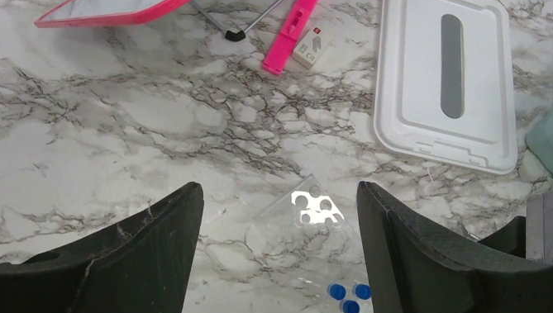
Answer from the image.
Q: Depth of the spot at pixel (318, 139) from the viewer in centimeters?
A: Approx. 43.7 cm.
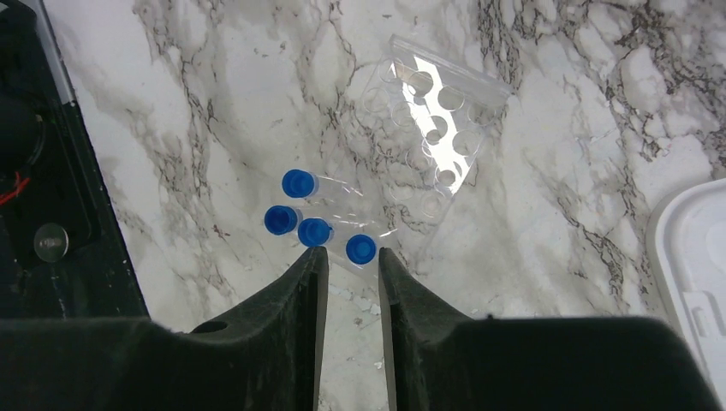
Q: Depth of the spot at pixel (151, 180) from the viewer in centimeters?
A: Approx. 27.3 cm.
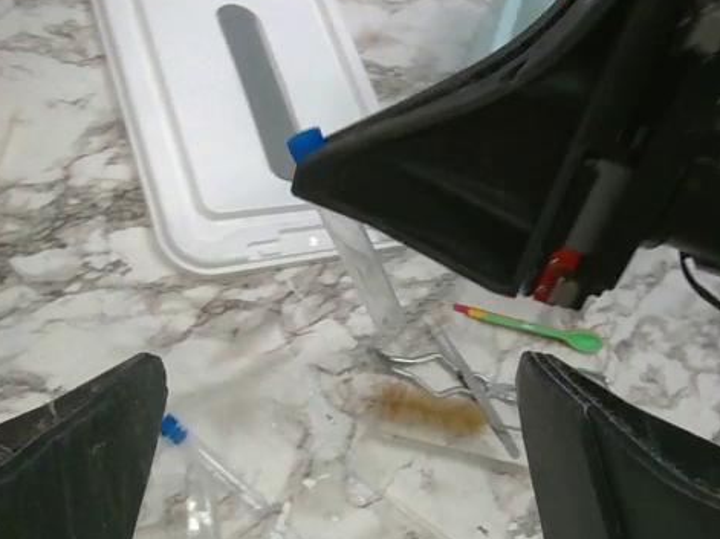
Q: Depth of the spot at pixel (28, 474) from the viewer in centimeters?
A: Approx. 8.8 cm.
